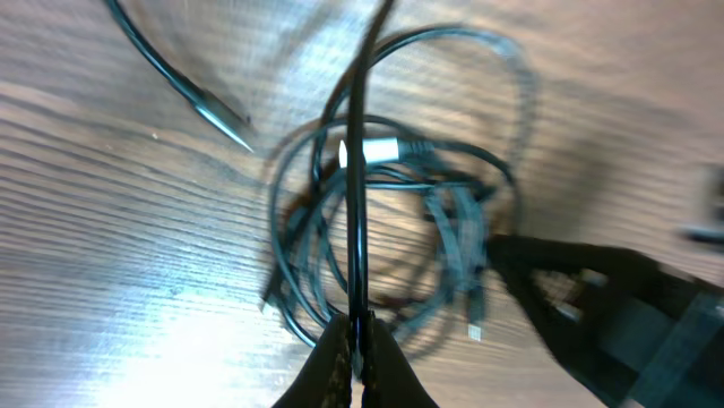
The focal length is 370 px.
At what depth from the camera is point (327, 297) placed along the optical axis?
0.732 ft

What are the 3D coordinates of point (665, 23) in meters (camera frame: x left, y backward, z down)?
(-0.197, -0.237, -0.118)

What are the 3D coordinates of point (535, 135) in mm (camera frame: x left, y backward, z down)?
(-110, -233, -44)

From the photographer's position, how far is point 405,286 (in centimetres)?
24.0

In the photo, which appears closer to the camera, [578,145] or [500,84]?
[500,84]

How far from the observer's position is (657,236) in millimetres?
307

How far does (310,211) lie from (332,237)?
2.3 cm

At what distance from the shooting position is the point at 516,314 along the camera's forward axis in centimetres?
28.3

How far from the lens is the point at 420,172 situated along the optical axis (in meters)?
0.214

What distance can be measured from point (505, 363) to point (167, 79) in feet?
1.005

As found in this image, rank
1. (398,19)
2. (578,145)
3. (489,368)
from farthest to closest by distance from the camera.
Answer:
(489,368), (578,145), (398,19)

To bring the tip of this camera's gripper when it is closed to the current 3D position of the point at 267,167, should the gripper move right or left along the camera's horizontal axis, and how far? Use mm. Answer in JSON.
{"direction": "left", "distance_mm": 48}

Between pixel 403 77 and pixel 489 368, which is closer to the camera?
pixel 403 77

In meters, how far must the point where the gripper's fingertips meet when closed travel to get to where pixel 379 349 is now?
0.023

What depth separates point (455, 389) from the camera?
29.0 cm

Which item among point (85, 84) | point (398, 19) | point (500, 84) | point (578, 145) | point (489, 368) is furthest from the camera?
point (489, 368)

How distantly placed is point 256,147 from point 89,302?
11.3cm

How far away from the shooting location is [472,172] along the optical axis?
0.227 metres

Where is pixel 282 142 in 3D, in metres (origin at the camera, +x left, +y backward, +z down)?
(0.041, -0.185, -0.031)

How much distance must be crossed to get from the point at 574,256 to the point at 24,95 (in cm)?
26.2

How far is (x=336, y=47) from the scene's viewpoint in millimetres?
178

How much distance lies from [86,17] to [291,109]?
88 millimetres

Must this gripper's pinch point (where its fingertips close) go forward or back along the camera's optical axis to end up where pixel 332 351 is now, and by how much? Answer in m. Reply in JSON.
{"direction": "back", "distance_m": 0.023}

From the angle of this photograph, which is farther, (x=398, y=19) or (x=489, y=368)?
(x=489, y=368)

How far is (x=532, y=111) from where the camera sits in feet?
0.741

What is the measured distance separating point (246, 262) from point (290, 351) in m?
0.069

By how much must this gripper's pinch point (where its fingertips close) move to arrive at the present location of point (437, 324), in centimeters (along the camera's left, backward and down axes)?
(-5.4, -16.5, 5.1)
